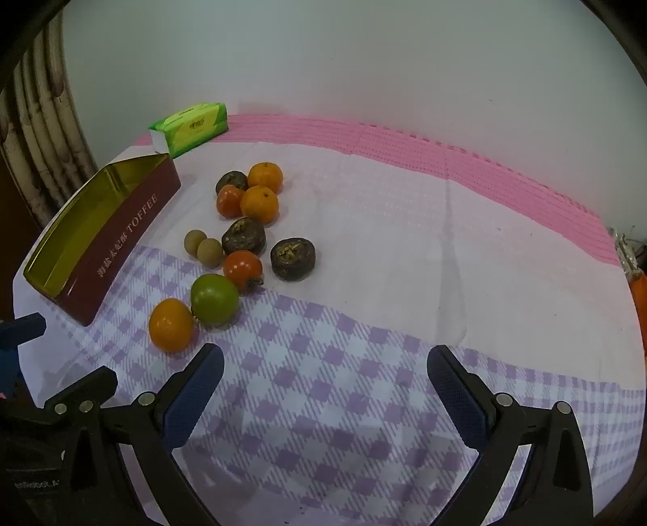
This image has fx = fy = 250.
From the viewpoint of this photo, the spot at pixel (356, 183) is 0.286 m away.
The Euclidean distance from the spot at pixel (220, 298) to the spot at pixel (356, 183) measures 0.210 m.
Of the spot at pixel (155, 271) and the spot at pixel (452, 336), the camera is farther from the spot at pixel (155, 271).
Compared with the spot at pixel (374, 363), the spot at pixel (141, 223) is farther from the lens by 0.067 m.
